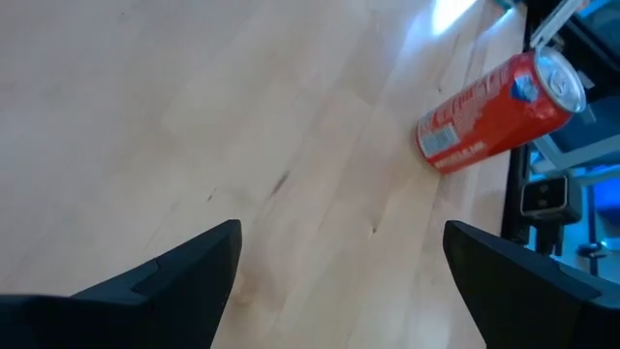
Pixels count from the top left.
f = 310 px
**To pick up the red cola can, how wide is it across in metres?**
0.060

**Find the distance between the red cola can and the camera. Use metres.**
0.221

